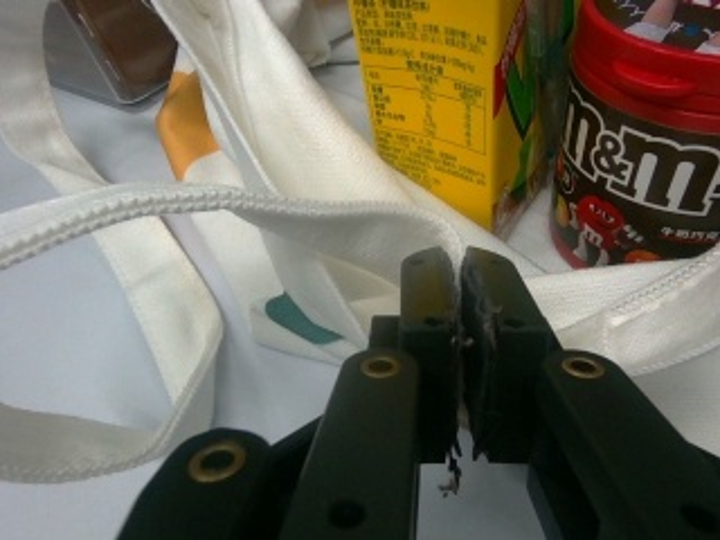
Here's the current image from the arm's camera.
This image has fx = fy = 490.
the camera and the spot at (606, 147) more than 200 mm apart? No
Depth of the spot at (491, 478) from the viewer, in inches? Approximately 4.4 in.
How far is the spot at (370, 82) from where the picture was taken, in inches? Roughly 5.4 in.
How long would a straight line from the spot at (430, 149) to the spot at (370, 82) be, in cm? Best guess: 2.5 cm.
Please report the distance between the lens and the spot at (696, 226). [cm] 10.9 cm or so.
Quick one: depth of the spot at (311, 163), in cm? 14.6 cm or so.
